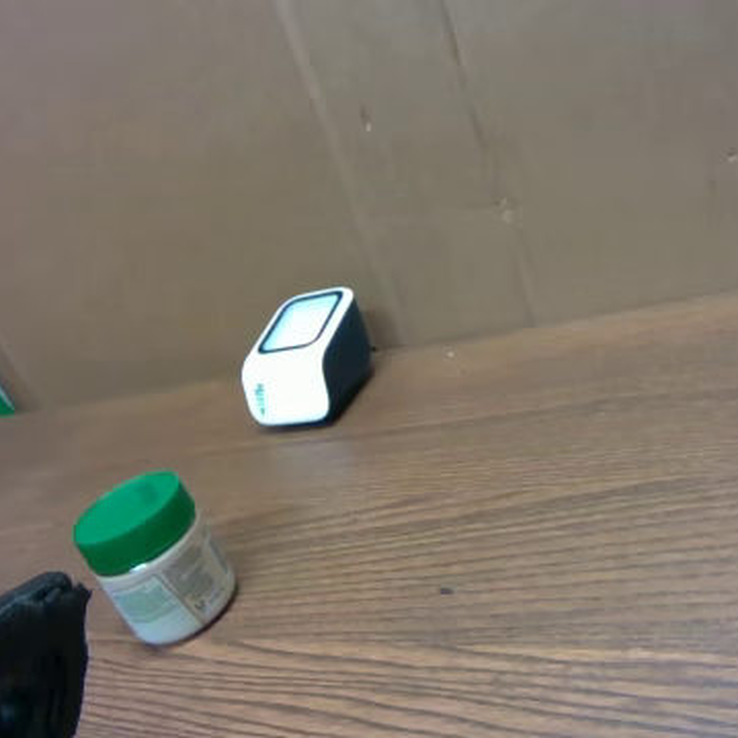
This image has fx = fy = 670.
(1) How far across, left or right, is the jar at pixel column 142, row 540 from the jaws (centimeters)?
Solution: Just about 16.3 centimeters to the left.
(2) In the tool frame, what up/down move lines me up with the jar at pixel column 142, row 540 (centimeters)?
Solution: You'd move 16.8 centimeters down.
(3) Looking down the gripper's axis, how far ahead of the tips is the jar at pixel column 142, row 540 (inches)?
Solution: Roughly 8.7 inches.
